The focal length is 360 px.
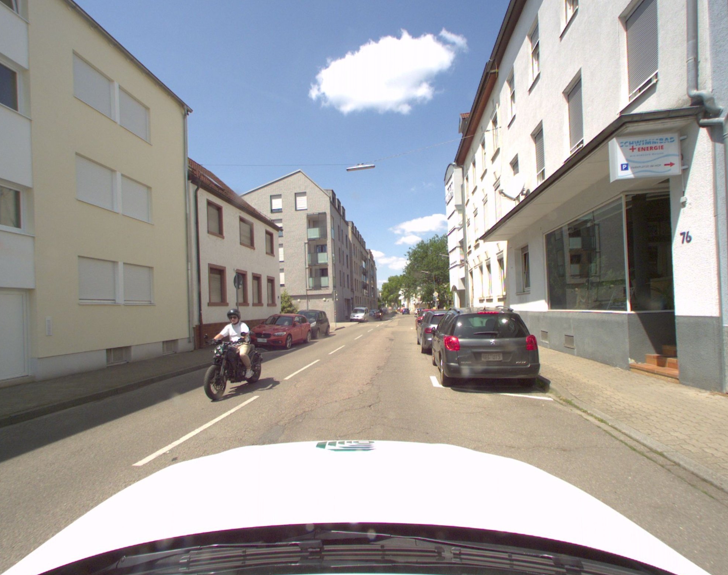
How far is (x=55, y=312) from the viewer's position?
8321 millimetres

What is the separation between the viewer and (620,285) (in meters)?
8.12

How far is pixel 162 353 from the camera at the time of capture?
36.5 feet

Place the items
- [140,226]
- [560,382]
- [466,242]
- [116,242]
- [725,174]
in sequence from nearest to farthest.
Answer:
[725,174] < [560,382] < [116,242] < [140,226] < [466,242]

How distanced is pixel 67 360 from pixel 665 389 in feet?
40.9

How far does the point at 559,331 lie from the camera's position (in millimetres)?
10426

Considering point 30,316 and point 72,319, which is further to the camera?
point 72,319

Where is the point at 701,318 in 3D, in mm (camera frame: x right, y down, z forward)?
(4968, 472, 5662)

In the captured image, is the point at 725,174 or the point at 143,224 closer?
the point at 725,174

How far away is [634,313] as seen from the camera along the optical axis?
7323 mm

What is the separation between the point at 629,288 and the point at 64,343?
12895mm

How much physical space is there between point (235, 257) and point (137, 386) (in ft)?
36.9

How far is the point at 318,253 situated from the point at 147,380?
1328 inches

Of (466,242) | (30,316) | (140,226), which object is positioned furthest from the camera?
(466,242)

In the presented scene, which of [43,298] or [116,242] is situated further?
[116,242]

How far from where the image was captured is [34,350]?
782cm

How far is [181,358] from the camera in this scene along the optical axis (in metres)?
10.7

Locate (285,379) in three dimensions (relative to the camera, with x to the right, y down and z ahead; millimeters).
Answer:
(-1693, 1933, 7431)

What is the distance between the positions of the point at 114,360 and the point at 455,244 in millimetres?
23810

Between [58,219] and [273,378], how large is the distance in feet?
22.4

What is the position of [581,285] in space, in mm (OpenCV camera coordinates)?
(5503, -24, 9586)

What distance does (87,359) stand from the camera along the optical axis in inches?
360

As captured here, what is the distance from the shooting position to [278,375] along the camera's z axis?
7847mm
